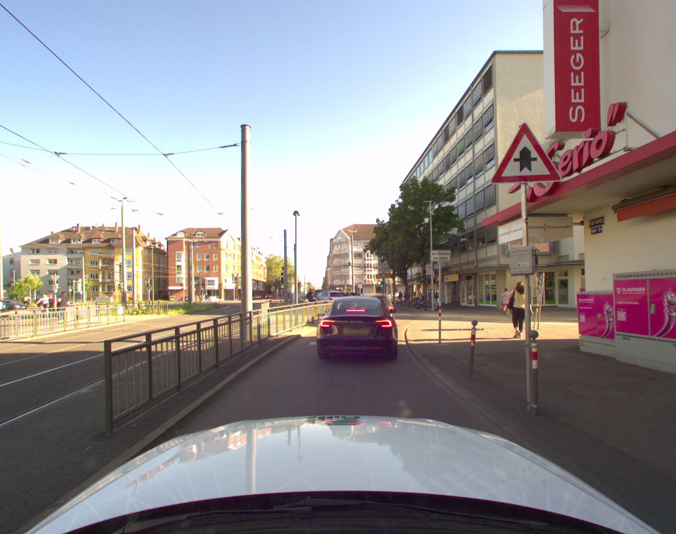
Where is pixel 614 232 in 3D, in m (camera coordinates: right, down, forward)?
(5.99, -0.72, 7.40)

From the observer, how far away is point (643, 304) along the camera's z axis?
614cm

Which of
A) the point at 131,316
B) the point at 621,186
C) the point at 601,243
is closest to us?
the point at 621,186

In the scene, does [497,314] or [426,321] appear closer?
[426,321]

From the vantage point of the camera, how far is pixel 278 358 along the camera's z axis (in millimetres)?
7450

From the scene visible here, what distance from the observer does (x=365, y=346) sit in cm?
677

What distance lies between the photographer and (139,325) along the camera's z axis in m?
14.7

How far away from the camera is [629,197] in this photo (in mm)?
7049

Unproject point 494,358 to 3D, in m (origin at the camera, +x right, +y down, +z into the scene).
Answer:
(3.35, 1.96, 7.01)

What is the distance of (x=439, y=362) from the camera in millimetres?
6720

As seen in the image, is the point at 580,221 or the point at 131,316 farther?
the point at 131,316

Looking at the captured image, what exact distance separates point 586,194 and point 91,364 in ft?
35.0

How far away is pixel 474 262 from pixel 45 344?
97.4 ft

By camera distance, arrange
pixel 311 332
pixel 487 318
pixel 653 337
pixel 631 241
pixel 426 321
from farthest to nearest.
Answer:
pixel 487 318 → pixel 426 321 → pixel 311 332 → pixel 631 241 → pixel 653 337

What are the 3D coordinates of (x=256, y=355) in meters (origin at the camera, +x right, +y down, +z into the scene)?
(-1.83, 1.97, 7.20)

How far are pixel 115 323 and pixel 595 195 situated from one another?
62.7 ft

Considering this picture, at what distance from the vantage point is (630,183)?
20.3ft

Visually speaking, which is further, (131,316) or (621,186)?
(131,316)

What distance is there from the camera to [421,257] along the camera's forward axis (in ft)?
93.8

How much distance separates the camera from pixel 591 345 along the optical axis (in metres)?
7.49

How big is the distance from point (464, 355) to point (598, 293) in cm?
312

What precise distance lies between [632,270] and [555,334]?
14.8ft

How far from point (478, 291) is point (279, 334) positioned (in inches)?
913
